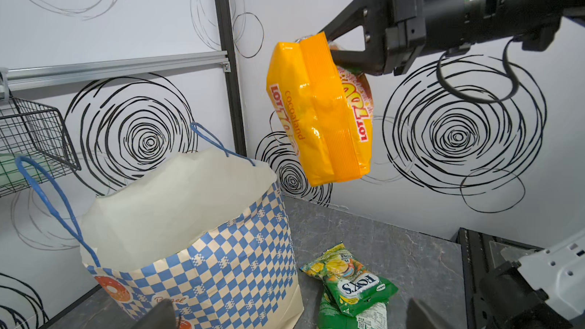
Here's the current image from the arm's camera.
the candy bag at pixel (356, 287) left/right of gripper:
right
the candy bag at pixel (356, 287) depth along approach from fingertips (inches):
10.3
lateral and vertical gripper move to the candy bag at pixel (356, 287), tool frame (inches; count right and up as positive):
(5.0, -12.1)
